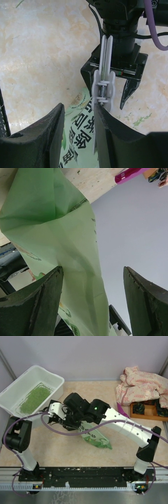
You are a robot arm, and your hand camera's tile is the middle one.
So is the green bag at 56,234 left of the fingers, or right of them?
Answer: left
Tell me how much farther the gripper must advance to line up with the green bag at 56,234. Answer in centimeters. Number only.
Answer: 1.7
